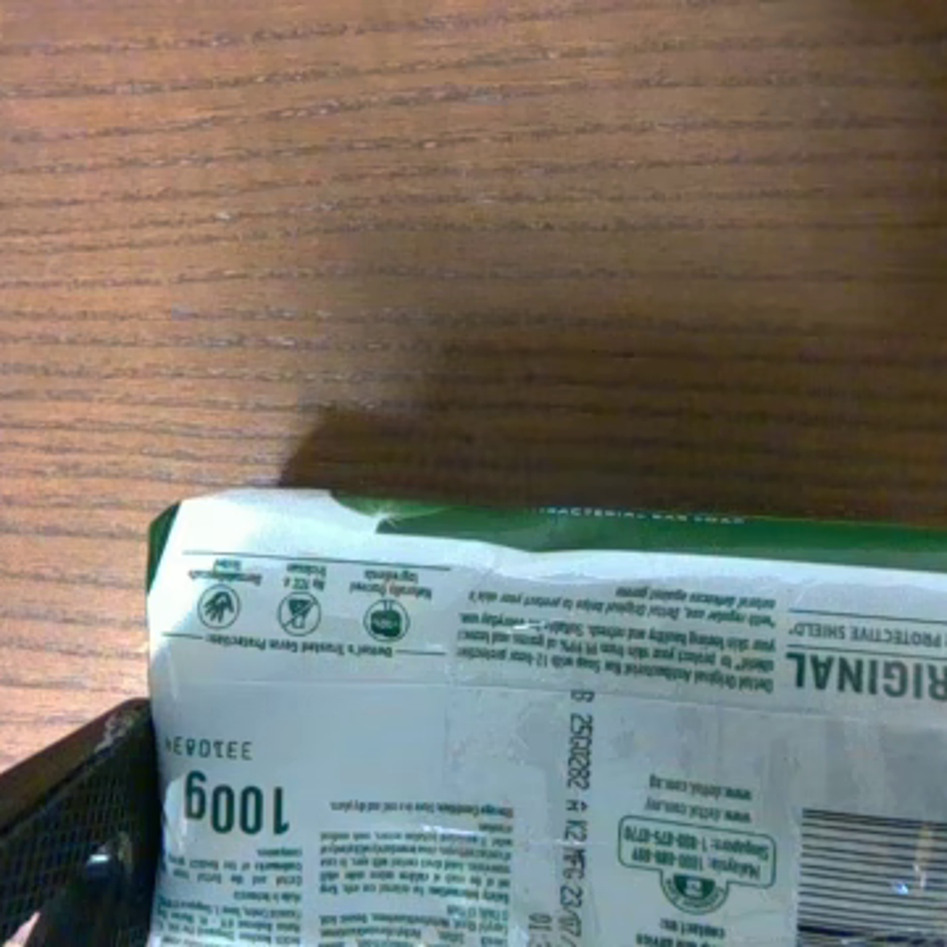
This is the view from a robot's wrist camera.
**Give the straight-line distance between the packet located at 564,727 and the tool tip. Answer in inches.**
The gap is 0.5 in.

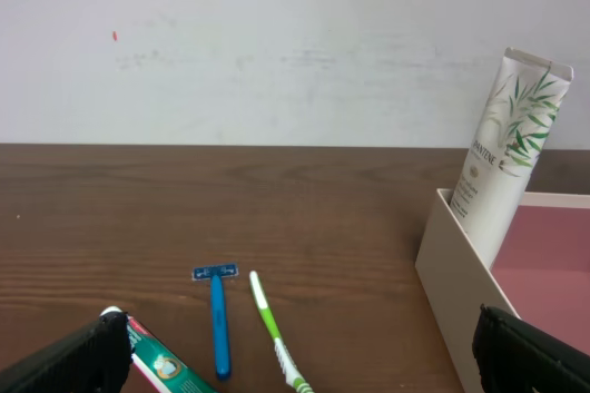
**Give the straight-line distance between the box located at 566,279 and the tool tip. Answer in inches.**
The gap is 15.2 in.

